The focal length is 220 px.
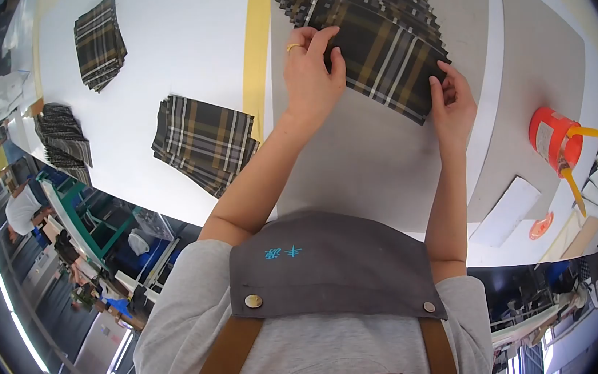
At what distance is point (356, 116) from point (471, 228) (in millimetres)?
412

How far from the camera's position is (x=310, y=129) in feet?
0.926

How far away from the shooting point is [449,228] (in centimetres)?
30.1

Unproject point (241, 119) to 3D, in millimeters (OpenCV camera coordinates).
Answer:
(-103, -120, 378)

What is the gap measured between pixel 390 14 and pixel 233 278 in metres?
0.383

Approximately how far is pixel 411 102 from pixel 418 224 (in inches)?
10.77

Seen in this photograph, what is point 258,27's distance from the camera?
0.281 meters

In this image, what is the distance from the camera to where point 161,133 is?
16.16 inches

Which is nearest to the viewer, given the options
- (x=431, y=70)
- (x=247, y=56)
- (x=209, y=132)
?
(x=431, y=70)

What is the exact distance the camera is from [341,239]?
252 mm

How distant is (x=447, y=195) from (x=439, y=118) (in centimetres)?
12.3

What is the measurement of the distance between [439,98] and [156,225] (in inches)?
55.38

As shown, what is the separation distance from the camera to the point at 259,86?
0.337 m

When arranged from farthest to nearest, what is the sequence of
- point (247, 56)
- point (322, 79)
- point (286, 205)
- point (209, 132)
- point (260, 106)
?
point (286, 205), point (209, 132), point (260, 106), point (247, 56), point (322, 79)

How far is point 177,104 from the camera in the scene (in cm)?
37.7

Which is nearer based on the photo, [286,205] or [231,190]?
[231,190]

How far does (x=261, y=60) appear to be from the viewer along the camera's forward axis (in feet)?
1.021

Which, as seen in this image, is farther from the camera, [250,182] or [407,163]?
[407,163]

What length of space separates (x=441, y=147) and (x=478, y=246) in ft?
1.296

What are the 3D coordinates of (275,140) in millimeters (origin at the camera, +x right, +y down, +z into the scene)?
(-32, -62, 293)

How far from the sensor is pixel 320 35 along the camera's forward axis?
0.235m

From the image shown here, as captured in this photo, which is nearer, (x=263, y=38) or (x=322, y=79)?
(x=322, y=79)

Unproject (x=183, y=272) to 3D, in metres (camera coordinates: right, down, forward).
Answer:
(-0.127, 0.097, 0.213)
